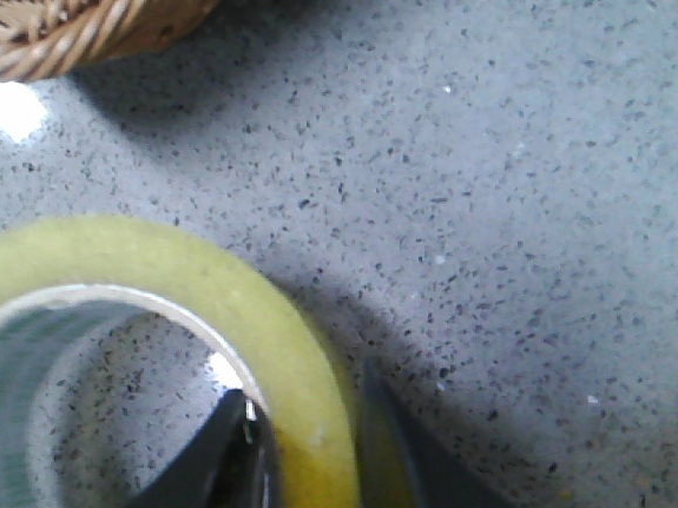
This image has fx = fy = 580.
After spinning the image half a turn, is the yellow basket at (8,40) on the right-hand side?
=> yes
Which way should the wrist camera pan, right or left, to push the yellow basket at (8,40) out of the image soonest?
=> right
